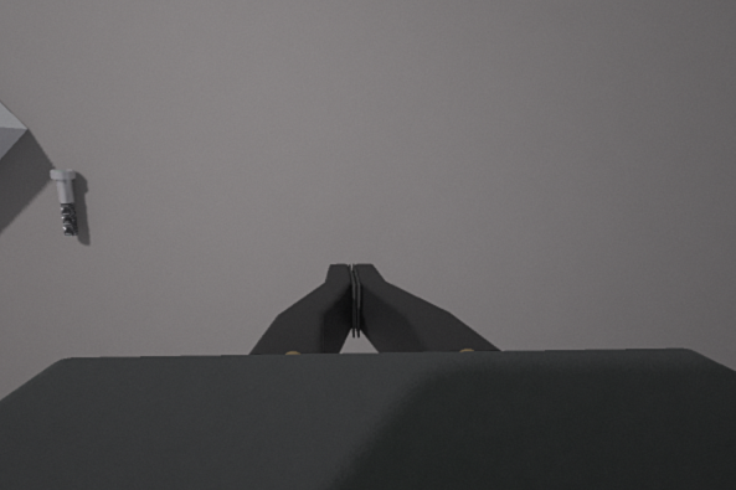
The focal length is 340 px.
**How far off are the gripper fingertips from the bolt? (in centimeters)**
13.9

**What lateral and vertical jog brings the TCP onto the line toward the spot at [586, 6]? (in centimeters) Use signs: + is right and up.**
10.0, 12.0

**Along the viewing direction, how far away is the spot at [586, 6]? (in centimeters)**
14.4

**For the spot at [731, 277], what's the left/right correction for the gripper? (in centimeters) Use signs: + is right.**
19.3

